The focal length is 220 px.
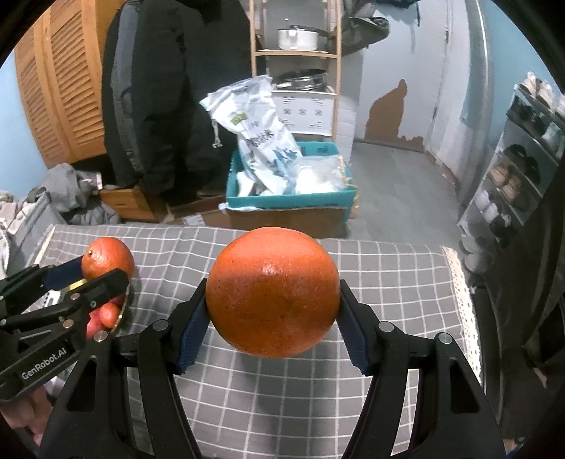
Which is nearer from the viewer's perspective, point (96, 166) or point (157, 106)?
point (157, 106)

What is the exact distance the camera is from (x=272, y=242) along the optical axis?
96 millimetres

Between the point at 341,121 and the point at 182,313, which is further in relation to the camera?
the point at 341,121

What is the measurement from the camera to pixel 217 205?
0.84 meters

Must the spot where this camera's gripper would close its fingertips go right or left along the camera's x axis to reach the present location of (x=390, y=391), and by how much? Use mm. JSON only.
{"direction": "right", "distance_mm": 33}

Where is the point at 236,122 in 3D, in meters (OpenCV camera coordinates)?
(-0.094, -0.273, 0.508)

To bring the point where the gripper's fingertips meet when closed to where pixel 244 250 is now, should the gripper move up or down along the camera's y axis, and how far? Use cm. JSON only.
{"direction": "up", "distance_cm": 2.7}

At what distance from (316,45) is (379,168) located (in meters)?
0.94

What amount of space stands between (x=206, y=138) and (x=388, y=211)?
3.023 feet

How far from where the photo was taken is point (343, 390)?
24.7 centimetres

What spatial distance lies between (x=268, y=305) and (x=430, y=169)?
1787 millimetres

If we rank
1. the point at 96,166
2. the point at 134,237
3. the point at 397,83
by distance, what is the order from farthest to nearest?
the point at 397,83
the point at 96,166
the point at 134,237

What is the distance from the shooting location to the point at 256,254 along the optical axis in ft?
0.30

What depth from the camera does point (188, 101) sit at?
1.735 feet

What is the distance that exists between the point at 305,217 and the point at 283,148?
0.23 metres

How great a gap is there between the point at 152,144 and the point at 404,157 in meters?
1.65

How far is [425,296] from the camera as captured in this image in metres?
0.33

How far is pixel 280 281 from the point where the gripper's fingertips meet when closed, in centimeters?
4.6

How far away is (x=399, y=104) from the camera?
123.9 cm

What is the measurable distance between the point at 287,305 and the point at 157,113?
2.013ft

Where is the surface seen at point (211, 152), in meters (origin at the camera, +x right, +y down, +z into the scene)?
(-0.194, -0.240, 0.639)

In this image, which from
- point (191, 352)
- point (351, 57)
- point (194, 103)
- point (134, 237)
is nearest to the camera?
point (191, 352)

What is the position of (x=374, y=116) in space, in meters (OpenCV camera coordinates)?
(0.759, -0.845, 1.359)

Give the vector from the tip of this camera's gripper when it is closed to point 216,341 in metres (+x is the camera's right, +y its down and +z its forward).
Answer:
(-0.092, 0.144, 0.177)

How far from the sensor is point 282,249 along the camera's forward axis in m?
0.09

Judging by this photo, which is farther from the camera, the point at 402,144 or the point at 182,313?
the point at 402,144

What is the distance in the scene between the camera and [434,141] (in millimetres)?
1315
